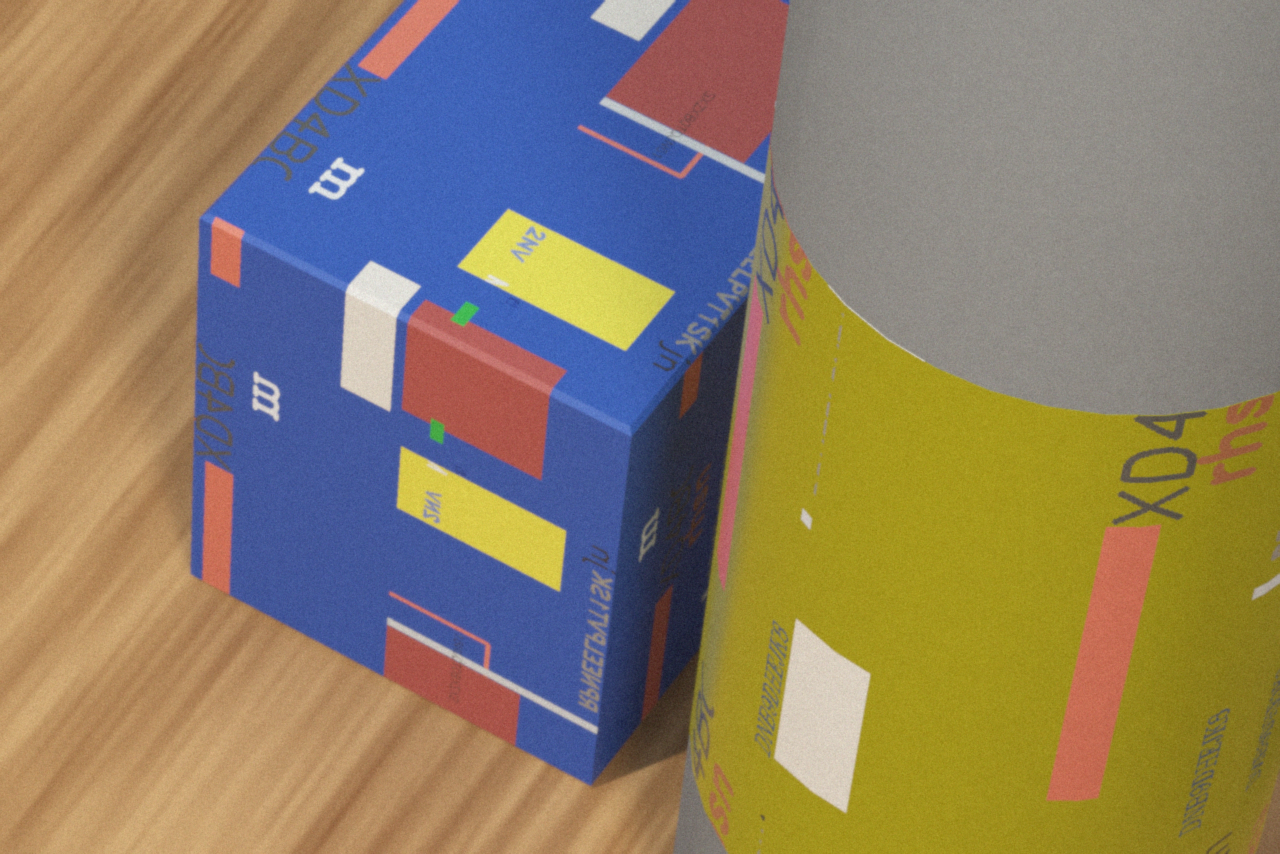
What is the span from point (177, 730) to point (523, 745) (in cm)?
4.8

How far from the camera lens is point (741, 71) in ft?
2.448

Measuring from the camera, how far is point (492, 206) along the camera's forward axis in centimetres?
72.6

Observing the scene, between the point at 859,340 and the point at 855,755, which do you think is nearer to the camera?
the point at 859,340

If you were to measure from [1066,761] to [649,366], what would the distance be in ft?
0.284

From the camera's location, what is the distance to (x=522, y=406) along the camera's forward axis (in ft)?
2.332

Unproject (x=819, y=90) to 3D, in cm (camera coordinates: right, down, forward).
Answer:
(2.0, -3.7, 60.5)

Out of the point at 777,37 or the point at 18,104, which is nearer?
the point at 777,37

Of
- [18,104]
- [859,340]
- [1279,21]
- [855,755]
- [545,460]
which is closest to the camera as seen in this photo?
[1279,21]

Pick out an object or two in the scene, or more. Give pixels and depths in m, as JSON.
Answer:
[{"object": "box", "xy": [492, 354], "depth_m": 0.709}]

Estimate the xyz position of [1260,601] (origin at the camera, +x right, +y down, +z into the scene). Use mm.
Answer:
(73, 21, 647)

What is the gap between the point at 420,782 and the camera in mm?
757

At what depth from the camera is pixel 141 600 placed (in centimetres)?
77.4

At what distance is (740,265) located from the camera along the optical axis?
2.371 feet

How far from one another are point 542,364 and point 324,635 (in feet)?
0.255

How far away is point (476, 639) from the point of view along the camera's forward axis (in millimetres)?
750

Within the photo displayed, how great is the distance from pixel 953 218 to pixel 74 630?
0.214 meters

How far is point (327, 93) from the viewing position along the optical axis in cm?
73.7
